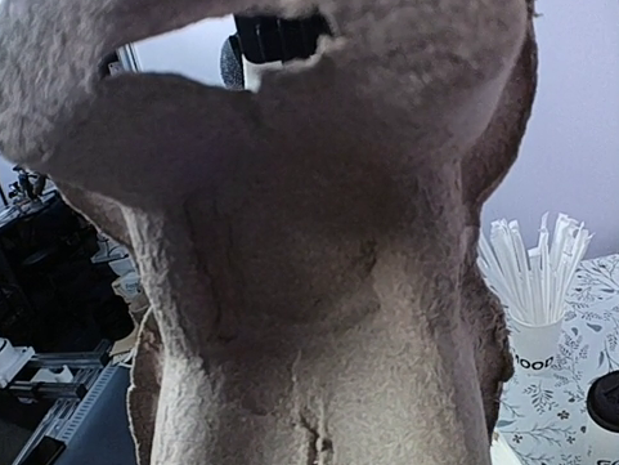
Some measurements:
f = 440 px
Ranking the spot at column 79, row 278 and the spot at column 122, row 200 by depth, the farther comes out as the spot at column 79, row 278.
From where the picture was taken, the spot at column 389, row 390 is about 0.068 metres away.
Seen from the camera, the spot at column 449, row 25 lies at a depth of 0.051 metres.
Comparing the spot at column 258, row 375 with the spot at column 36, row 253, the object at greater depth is the spot at column 36, row 253.
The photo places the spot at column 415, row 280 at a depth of 0.069 metres.
